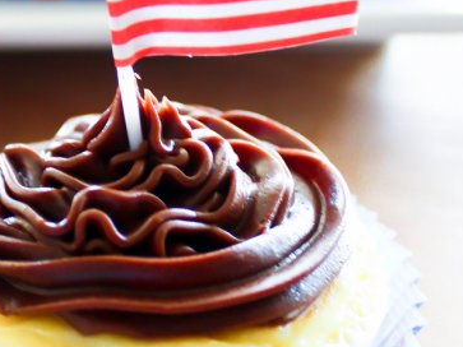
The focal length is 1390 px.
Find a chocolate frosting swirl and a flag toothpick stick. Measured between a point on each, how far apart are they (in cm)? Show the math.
Chocolate frosting swirl: at (154, 222), depth ≈ 18.9 cm
Flag toothpick stick: at (130, 105), depth ≈ 19.7 cm
Difference in the image plane ≈ 1.7 cm
Depth difference = 19.7 - 18.9 = 0.8 cm
Straight-line distance = sqrt(difference in the image plane^2 + depth difference^2) = sqrt(1.7^2 + 0.8^2) = 1.9 cm
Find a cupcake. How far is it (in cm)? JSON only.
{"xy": [158, 291], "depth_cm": 18.7}
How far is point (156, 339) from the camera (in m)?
0.186
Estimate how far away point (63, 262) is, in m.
0.187
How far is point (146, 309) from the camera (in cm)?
18.4
